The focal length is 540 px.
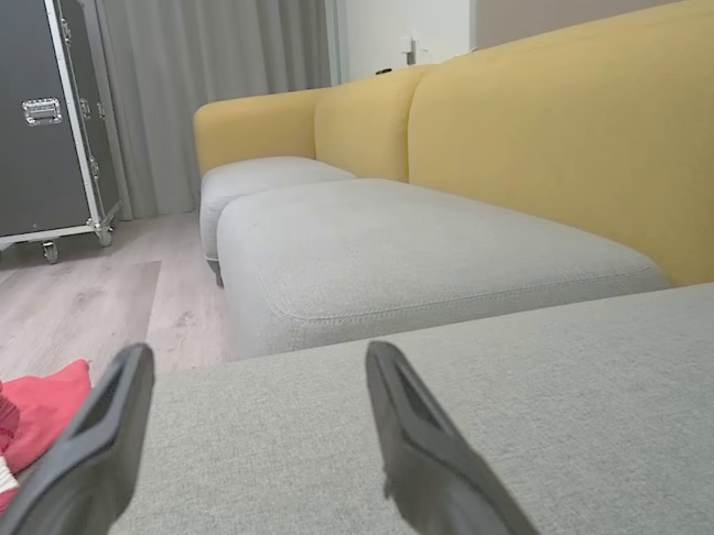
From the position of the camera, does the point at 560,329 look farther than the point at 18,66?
No

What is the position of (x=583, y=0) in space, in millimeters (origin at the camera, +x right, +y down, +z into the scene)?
(547, -655, 1489)

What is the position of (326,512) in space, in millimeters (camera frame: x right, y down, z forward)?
(-15, 125, 267)

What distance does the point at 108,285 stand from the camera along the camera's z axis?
2.01m

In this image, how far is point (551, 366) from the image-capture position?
412 millimetres

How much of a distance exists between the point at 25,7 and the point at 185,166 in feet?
4.93

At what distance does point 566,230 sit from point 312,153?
2.11 meters

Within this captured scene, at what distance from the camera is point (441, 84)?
1.56 metres

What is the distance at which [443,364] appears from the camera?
42.8 cm

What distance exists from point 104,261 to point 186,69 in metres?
1.62

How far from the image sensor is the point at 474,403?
14.30 inches

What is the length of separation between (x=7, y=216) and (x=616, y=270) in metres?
2.50

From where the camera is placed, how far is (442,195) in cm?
133.7

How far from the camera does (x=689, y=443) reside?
1.041 feet

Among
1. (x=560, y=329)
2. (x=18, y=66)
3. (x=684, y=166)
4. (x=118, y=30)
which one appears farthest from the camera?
(x=118, y=30)

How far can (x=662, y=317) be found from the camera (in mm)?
505

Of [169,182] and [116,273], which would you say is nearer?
[116,273]

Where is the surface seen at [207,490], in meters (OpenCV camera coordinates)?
(-0.082, 0.125, 0.284)

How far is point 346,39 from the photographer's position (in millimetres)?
3300

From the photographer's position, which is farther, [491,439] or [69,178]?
[69,178]

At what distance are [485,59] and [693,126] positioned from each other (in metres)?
0.65

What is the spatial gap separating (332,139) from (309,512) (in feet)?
7.86

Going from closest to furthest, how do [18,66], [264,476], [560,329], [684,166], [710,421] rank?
[264,476] → [710,421] → [560,329] → [684,166] → [18,66]
